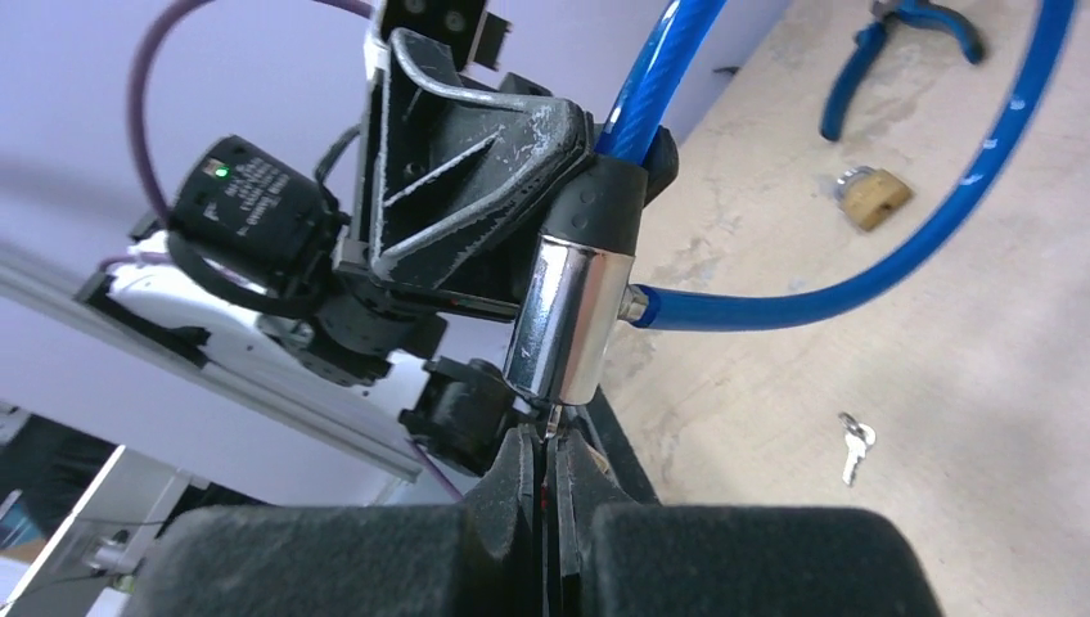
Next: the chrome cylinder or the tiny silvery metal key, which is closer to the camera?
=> The chrome cylinder.
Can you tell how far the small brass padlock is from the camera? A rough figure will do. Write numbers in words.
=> Fifteen inches.
